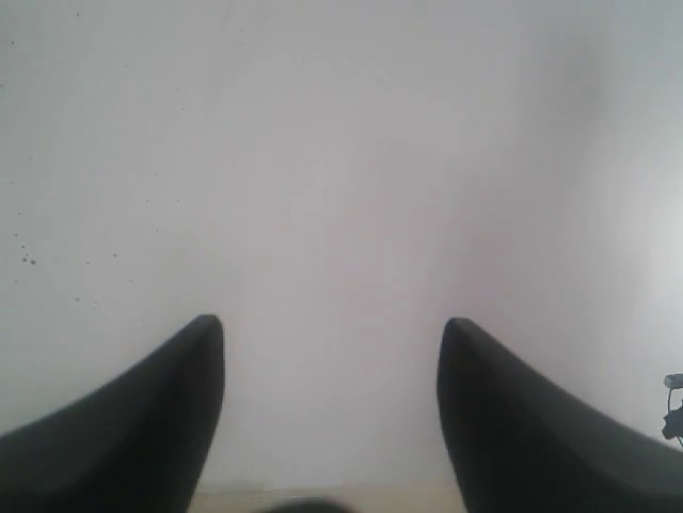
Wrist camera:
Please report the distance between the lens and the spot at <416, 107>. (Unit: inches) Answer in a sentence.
The camera sees the spot at <416, 107> at a depth of 34.2 inches.
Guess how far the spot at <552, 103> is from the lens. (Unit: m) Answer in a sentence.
Looking through the camera, the spot at <552, 103> is about 0.961 metres away.
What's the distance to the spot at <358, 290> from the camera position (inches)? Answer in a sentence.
The depth of the spot at <358, 290> is 35.5 inches.
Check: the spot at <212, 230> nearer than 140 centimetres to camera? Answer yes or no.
Yes
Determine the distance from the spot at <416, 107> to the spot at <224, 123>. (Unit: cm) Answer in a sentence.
The distance from the spot at <416, 107> to the spot at <224, 123> is 33.1 centimetres.
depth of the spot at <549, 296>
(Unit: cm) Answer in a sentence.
Measured from the camera, the spot at <549, 296> is 91.3 centimetres away.
